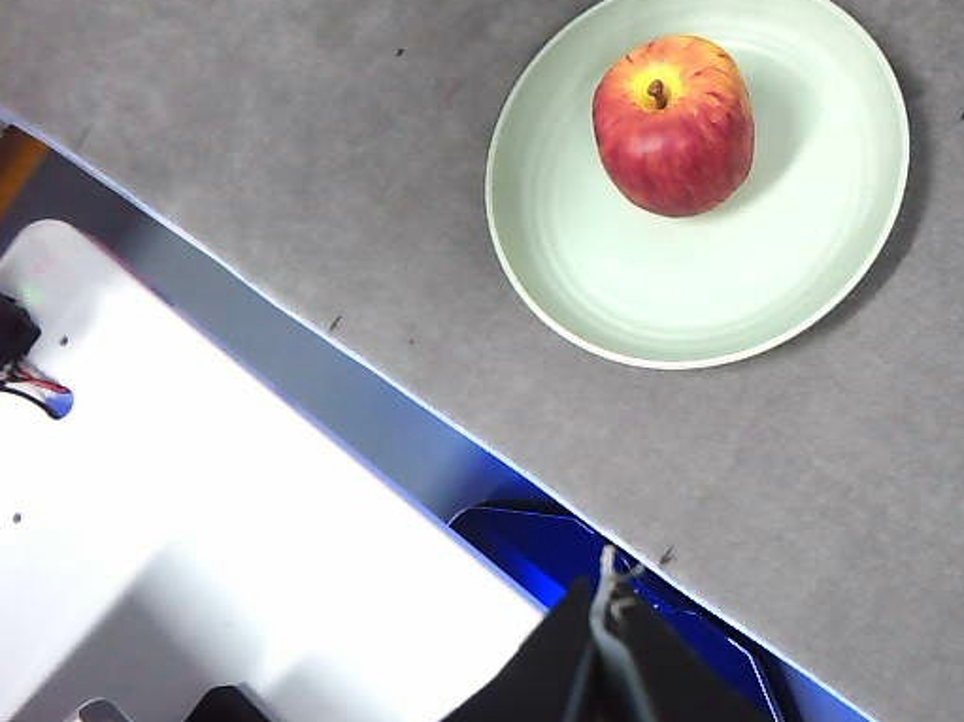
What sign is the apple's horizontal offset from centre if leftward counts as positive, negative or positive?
Negative.
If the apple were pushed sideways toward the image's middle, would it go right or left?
Left.
